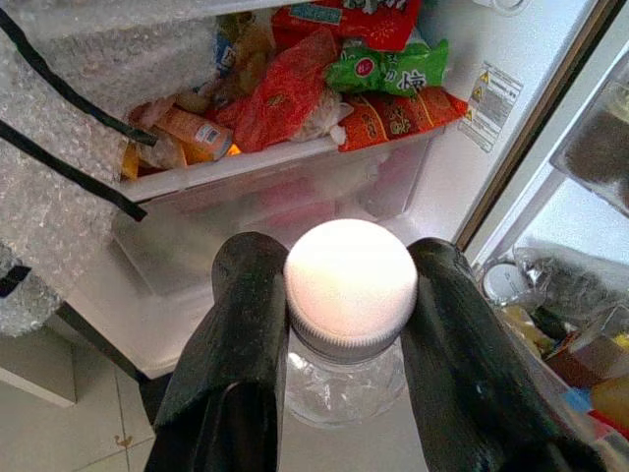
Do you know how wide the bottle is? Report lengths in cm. Approx. 2.2 cm.
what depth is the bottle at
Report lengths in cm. Approx. 7.7 cm.
